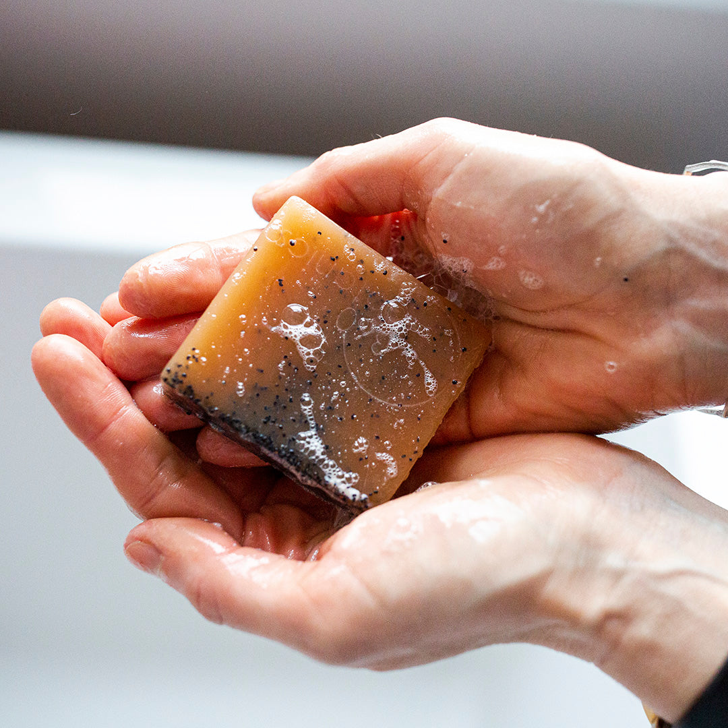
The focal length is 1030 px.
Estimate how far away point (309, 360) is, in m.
0.282
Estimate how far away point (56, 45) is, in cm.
36.9
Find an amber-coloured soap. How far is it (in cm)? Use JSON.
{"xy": [327, 360], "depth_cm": 28.4}
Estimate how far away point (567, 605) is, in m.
0.253
